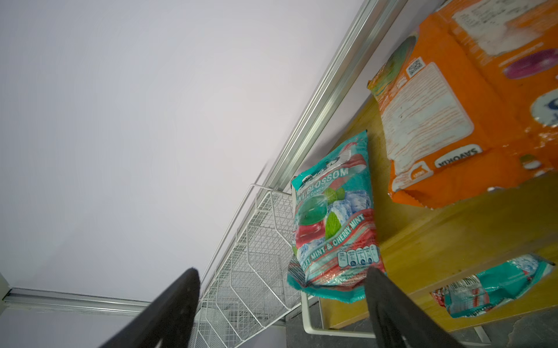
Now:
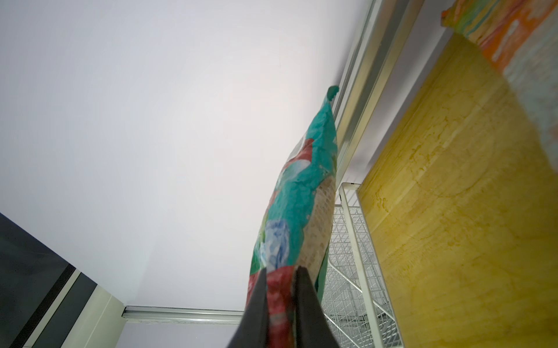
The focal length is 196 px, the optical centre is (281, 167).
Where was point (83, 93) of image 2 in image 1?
[93, 39]
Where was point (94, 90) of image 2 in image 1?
[105, 41]
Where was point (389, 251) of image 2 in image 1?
hidden
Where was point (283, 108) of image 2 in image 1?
[264, 107]
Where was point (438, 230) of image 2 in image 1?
hidden
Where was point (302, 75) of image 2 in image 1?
[284, 89]
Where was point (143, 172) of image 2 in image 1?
[118, 127]
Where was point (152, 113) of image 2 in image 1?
[153, 77]
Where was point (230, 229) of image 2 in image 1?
[185, 204]
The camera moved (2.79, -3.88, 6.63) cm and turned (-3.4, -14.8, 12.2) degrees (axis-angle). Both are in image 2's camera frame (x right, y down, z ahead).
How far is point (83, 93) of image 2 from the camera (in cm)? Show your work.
Match in image 1: (93, 39)
Lens distortion: small, but non-square pixels can throw off triangulation
Estimated depth ≈ 20.8 cm
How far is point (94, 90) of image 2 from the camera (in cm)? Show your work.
Match in image 1: (105, 41)
Lens distortion: small, but non-square pixels can throw off triangulation
Estimated depth ≈ 20.6 cm
